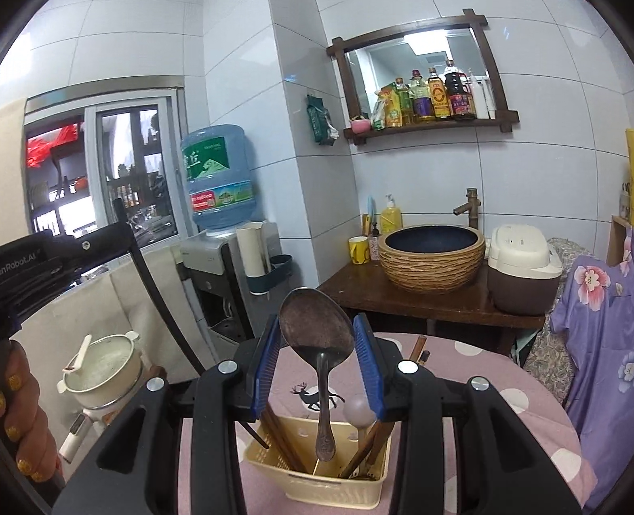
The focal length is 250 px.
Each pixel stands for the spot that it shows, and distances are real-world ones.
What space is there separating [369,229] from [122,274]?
3.580 feet

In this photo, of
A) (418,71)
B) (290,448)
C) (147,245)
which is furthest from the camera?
(147,245)

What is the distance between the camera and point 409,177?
3.286 ft

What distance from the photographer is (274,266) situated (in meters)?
0.88

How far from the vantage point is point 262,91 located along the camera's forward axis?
0.79m

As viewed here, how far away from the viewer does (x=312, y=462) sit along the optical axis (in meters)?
0.25

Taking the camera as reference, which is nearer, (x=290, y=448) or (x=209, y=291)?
(x=290, y=448)

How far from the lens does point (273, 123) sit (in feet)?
2.68

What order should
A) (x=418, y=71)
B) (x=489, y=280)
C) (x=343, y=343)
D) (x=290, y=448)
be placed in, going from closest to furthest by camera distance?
1. (x=343, y=343)
2. (x=290, y=448)
3. (x=489, y=280)
4. (x=418, y=71)

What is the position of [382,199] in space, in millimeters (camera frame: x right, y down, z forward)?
(305, -270, 1113)

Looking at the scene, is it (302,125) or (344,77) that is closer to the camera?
(302,125)

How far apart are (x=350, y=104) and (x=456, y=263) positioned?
851 mm

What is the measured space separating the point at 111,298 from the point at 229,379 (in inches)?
39.92

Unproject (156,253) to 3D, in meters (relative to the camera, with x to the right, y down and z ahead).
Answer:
(-0.676, -0.015, 0.892)

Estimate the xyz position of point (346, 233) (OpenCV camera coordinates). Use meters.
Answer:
(0.134, -0.109, 1.108)

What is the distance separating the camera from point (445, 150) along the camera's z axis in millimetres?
866

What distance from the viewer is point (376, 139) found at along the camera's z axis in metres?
1.02

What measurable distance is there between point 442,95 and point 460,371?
91.8 centimetres

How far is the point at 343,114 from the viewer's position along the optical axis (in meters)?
1.05

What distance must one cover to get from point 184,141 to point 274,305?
2.441 ft

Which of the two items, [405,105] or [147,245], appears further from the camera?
[147,245]

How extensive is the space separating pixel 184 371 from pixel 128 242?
3.706 feet

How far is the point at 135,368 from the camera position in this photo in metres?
0.51
